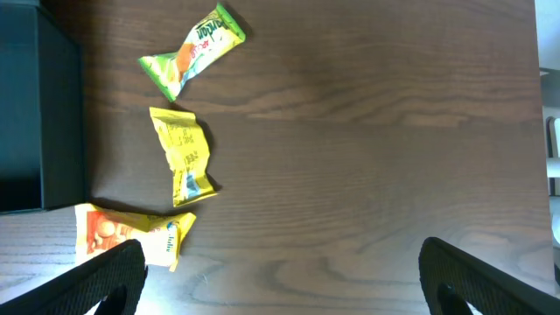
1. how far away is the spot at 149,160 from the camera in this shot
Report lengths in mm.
approximately 332 millimetres
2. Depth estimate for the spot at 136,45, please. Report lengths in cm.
approximately 33.8 centimetres
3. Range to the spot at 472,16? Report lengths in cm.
approximately 45.6 centimetres
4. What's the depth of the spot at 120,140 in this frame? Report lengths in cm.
approximately 32.6 centimetres
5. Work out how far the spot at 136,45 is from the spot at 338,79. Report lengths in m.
approximately 0.260 metres
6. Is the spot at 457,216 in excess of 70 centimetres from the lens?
no
